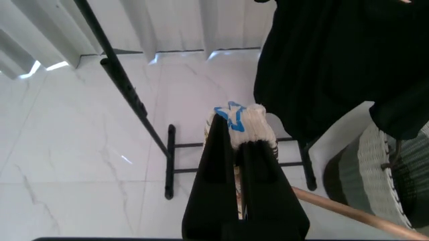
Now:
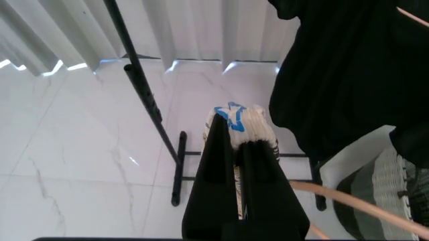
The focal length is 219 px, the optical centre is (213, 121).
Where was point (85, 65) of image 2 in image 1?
[65, 63]
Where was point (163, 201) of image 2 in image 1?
[156, 196]
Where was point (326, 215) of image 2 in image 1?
[316, 193]
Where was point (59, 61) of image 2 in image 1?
[37, 61]
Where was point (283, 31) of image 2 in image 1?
[264, 15]
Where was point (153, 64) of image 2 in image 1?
[135, 59]
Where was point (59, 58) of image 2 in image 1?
[36, 59]
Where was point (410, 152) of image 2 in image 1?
[389, 125]
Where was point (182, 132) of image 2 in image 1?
[171, 126]
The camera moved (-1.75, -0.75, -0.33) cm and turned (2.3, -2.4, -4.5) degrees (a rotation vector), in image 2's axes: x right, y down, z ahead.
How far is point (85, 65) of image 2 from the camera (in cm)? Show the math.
Same point in image 1: (65, 63)
Lens distortion: small
With the camera's turn undone = (65, 63) rotated by (-2.3, 2.4, 4.5) degrees = (84, 63)
Disparity in y = 63 - 65 = -2 px, too small to triangulate
Depth ≈ 158.7 cm
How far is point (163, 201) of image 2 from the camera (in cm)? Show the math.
Same point in image 1: (156, 196)
Lens distortion: small
With the camera's turn undone = (156, 196) rotated by (-2.3, 2.4, 4.5) degrees = (159, 201)
Disparity in x = 159 - 163 = -4 px, too small to triangulate
Depth ≈ 110.2 cm
